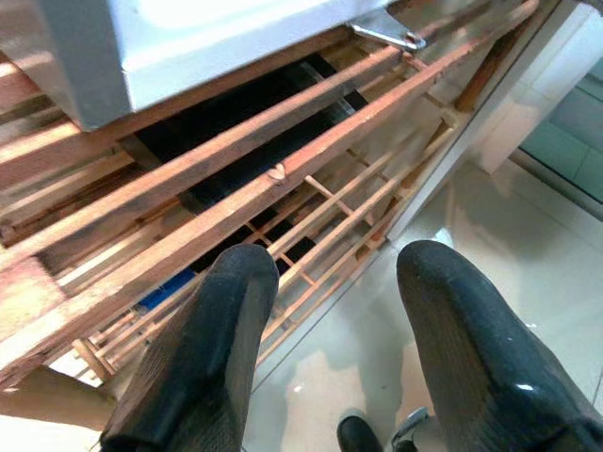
Operator: Find the depth of the spot at (x=13, y=366).
A) 18.3 cm
B) 11.3 cm
Robot: B
Operator: Is the spot at (x=408, y=313) farther from the camera than the spot at (x=239, y=422)?
A) No
B) Yes
Robot: B
Operator: Distance from camera to the spot at (x=464, y=263): does it exceed 10 cm?
A) Yes
B) No
Robot: B
Operator: Say which is more distant from the camera: the spot at (x=372, y=374) or the spot at (x=287, y=101).
A) the spot at (x=287, y=101)
B) the spot at (x=372, y=374)
Robot: B
Operator: Roughly how far is the spot at (x=13, y=366) from the spot at (x=287, y=101) in the actual scene?
A) 15.3 cm
B) 8.6 cm
C) 2.8 cm
D) 4.9 cm
Robot: A
Operator: How far is the spot at (x=330, y=298) from me, looking through this camera?
A) 179.1 cm
B) 82.9 cm
C) 38.4 cm
Robot: B
